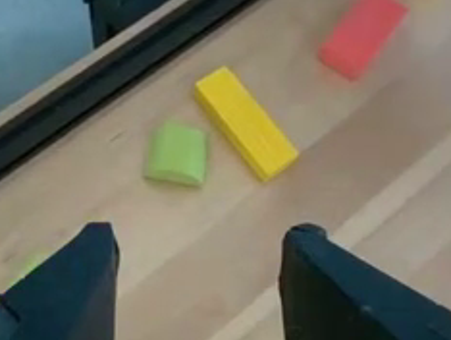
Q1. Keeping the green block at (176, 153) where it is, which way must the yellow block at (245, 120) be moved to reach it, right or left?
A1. left

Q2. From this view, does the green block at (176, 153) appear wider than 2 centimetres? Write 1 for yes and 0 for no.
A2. 1

